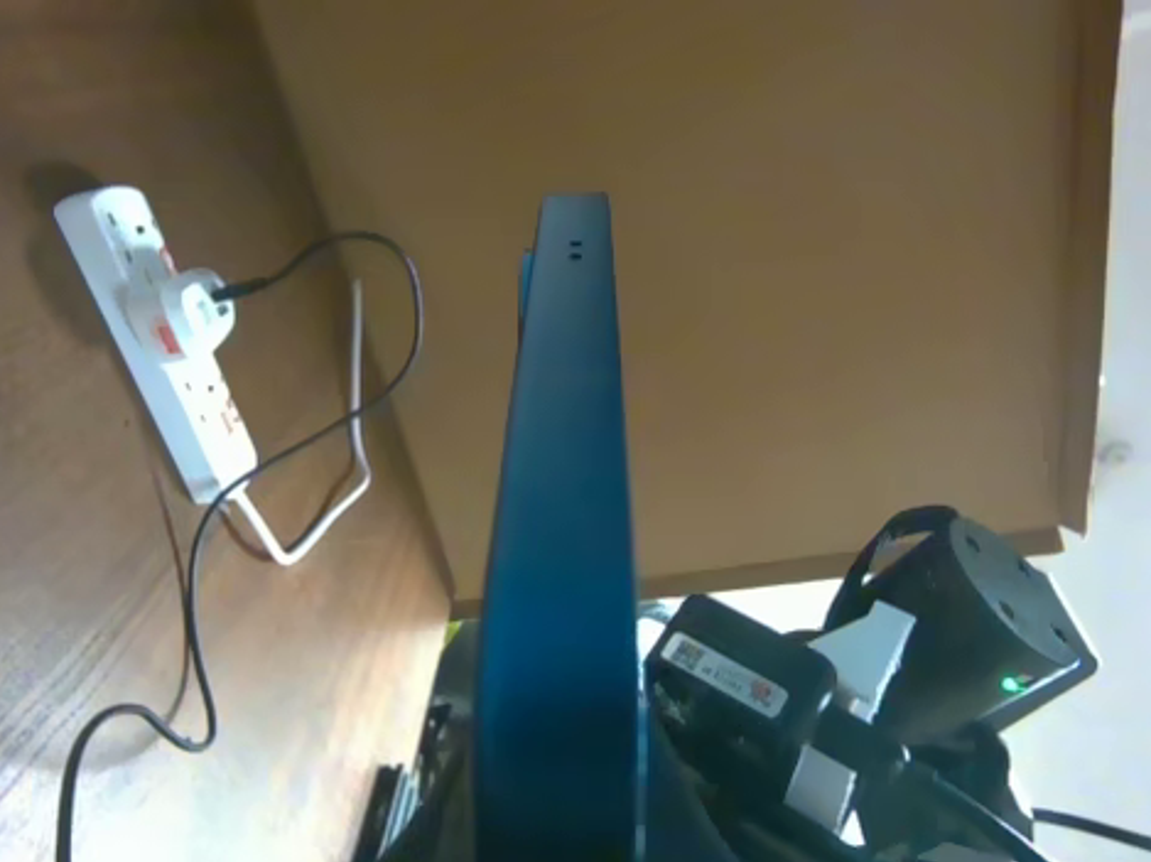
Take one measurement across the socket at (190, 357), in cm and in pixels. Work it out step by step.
Actual size ≈ 19.8 cm
Edges: (108, 188), (245, 471)
Apparent size = sqrt((245 - 108)^2 + (471 - 188)^2) = 314 px
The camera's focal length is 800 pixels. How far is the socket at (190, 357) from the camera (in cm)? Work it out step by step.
Distance from the camera = focal length * actual size / apparent size = 800 * 19.8 / 314 = 50.4 cm
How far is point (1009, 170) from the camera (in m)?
0.794
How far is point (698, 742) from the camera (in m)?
0.208
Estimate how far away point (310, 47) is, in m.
0.784
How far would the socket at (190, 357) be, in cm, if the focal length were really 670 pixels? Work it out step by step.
Distance from the camera = focal length * actual size / apparent size = 670 * 19.8 / 314 = 42.2 cm
